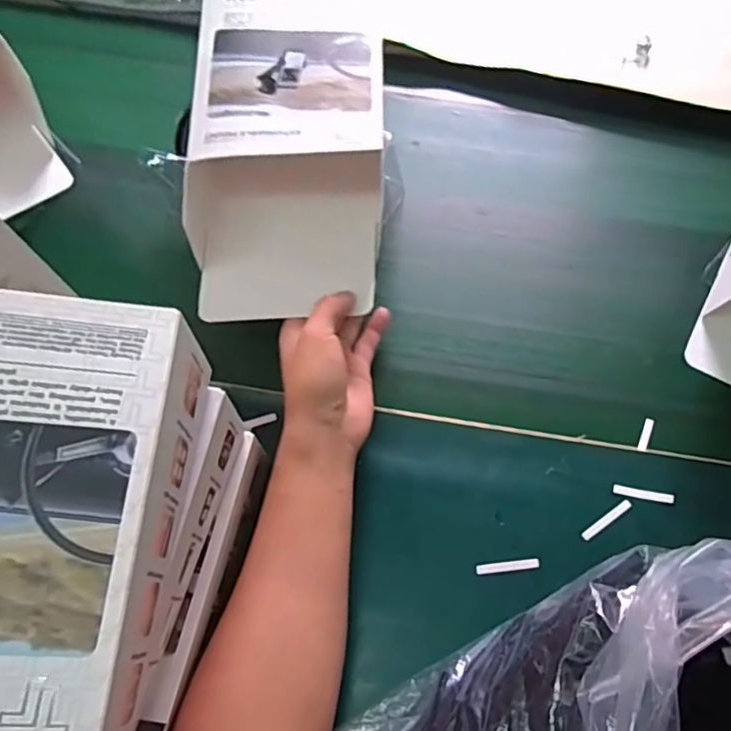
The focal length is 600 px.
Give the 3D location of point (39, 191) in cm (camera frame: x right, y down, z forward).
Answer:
(-24.6, -13.0, 53.7)

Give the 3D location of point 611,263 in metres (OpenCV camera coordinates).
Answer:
(0.228, -0.092, 0.533)

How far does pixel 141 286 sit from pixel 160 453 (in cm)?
42.8

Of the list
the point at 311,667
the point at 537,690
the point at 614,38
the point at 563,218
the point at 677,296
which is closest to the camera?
the point at 537,690

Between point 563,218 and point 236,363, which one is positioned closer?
point 563,218

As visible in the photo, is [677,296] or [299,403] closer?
[299,403]

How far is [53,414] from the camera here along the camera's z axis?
0.842 feet

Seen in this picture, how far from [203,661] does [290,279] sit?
267mm

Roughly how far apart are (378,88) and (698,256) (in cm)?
30.3

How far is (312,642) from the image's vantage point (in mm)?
358

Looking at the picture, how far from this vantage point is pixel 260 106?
46.2cm

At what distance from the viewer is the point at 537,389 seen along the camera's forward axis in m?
0.491

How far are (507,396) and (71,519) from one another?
34.4cm

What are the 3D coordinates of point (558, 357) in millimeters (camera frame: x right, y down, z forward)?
(165, -6, 489)

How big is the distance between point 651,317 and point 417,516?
0.265 meters

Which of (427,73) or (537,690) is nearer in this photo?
(537,690)

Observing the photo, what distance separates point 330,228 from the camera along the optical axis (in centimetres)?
45.5

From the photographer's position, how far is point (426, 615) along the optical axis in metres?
0.407

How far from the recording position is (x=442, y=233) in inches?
22.20

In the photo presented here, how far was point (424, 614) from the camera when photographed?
407 millimetres

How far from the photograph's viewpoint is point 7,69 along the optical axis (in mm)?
534

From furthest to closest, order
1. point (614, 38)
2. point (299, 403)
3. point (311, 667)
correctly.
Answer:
point (614, 38) → point (299, 403) → point (311, 667)

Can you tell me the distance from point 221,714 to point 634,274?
46.8cm
